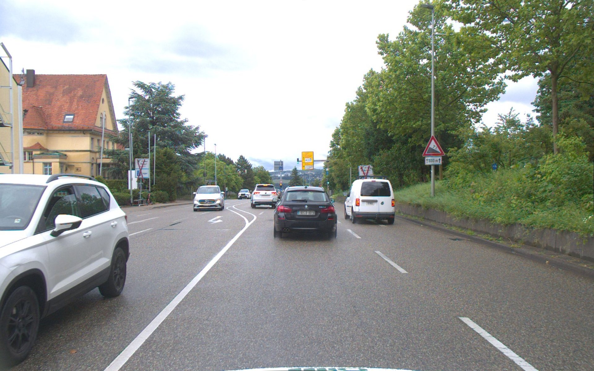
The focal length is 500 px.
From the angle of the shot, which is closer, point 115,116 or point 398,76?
point 398,76

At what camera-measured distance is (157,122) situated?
65.6m

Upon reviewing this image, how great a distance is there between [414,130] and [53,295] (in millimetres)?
30178

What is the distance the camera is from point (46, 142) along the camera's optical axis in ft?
211

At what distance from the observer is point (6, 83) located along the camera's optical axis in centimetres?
4576

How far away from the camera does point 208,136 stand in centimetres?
6863

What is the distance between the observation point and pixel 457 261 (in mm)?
10379

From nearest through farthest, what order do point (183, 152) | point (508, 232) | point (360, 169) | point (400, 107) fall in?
point (508, 232) < point (400, 107) < point (360, 169) < point (183, 152)

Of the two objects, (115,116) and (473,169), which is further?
(115,116)

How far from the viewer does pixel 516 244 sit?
12379 millimetres

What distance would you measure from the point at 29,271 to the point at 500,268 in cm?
798

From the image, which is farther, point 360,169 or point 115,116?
point 115,116

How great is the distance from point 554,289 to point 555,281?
84 cm

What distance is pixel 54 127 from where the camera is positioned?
65.1m

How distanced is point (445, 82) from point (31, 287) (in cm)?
2575

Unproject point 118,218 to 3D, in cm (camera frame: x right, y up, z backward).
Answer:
(-250, -46, -682)

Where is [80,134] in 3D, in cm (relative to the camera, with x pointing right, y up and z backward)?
(-2884, 595, -6510)

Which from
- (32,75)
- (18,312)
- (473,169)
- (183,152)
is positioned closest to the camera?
(18,312)

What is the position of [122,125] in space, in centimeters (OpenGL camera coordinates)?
(-2198, 670, -6121)

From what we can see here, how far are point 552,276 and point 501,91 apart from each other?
20540 mm

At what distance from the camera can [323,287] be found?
747 cm

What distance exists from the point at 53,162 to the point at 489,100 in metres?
54.4

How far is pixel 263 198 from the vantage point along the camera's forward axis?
112 ft
